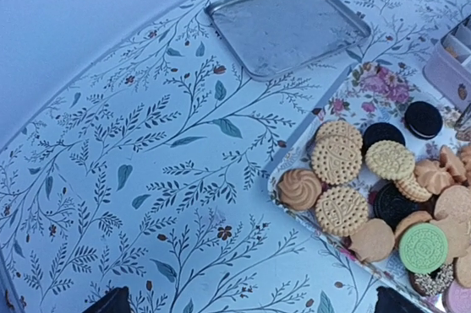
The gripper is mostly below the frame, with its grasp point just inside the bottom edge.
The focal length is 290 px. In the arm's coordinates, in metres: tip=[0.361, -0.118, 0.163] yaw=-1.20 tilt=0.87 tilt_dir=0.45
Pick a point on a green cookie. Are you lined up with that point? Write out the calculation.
Green cookie: pixel (424, 244)
Where the gripper would land if lowered straight down: (269, 292)
Error right in the picture ≈ 0.134 m
Error up in the picture ≈ 0.030 m
Picture right, in the arm's axes = (cos(yaw), sin(yaw)) = (cos(-1.20), sin(-1.20)) = (0.362, -0.932)
Picture up, in the arm's axes = (-sin(yaw), cos(yaw)) = (0.932, 0.362)
Move = error right × picture right + error up × picture up = 0.134 × (0.362, -0.932) + 0.030 × (0.932, 0.362) = (0.076, -0.114) m
New position = tip + move = (0.361, -0.118) + (0.076, -0.114) = (0.437, -0.232) m
Length of the move = √(0.076² + (-0.114)²) = 0.137 m
Lined up (within 0.02 m)? 0.137 ≥ 0.02, so no
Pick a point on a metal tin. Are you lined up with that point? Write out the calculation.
Metal tin: pixel (282, 26)
Where the gripper would land if lowered straight down: (269, 292)
Error right in the picture ≈ 0.026 m
Error up in the picture ≈ 0.334 m
Picture right, in the arm's axes = (cos(yaw), sin(yaw)) = (cos(-1.20), sin(-1.20)) = (0.362, -0.932)
Picture up, in the arm's axes = (-sin(yaw), cos(yaw)) = (0.932, 0.362)
Move = error right × picture right + error up × picture up = 0.026 × (0.362, -0.932) + 0.334 × (0.932, 0.362) = (0.321, 0.097) m
New position = tip + move = (0.361, -0.118) + (0.321, 0.097) = (0.682, -0.021) m
Length of the move = √(0.321² + 0.097²) = 0.335 m
Lined up (within 0.02 m)? 0.335 ≥ 0.02, so no
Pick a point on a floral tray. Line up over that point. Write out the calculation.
Floral tray: pixel (374, 96)
Where the gripper would land if lowered straight down: (269, 292)
Error right in the picture ≈ 0.127 m
Error up in the picture ≈ 0.205 m
Picture right, in the arm's axes = (cos(yaw), sin(yaw)) = (cos(-1.20), sin(-1.20)) = (0.362, -0.932)
Picture up, in the arm's axes = (-sin(yaw), cos(yaw)) = (0.932, 0.362)
Move = error right × picture right + error up × picture up = 0.127 × (0.362, -0.932) + 0.205 × (0.932, 0.362) = (0.237, -0.044) m
New position = tip + move = (0.361, -0.118) + (0.237, -0.044) = (0.598, -0.162) m
Length of the move = √(0.237² + (-0.044)²) = 0.241 m
Lined up to begin with (within 0.02 m)? 0.241 ≥ 0.02, so no
